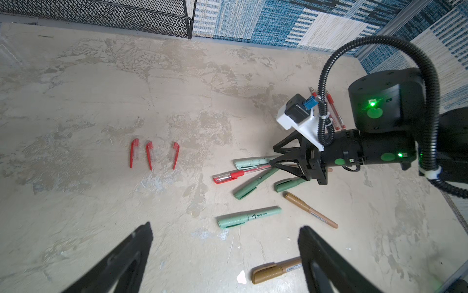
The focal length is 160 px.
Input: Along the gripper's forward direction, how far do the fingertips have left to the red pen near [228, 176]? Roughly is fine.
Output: About 21 centimeters.
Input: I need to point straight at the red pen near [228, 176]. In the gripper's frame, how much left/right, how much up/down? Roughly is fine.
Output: 1 centimeter right, 12 centimeters down.
